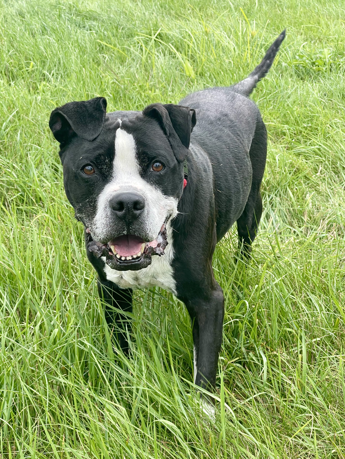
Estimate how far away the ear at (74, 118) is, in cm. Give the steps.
Endpoints: (49, 124), (106, 112)
True span ≈ 8.1 cm
Apparent span = sqrt((106 - 49)^2 + (124 - 112)^2) = 58 px
Focal length ≈ 850 px
Distance from the camera = focal length * true span / apparent span = 850 * 8.1 / 58 = 118.7 cm
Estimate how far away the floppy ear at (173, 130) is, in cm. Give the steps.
Endpoints: (146, 107), (185, 160)
True span ≈ 9.3 cm
Apparent span = sqrt((185 - 146)^2 + (160 - 107)^2) = 66 px
Distance from the camera = focal length * true span / apparent span = 850 * 9.3 / 66 = 119.8 cm
